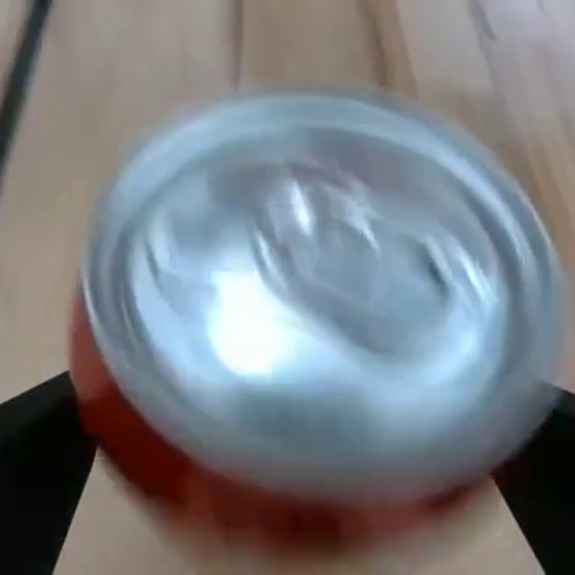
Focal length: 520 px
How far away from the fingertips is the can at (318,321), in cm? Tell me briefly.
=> The can at (318,321) sits 3.7 centimeters from the gripper's fingertips.
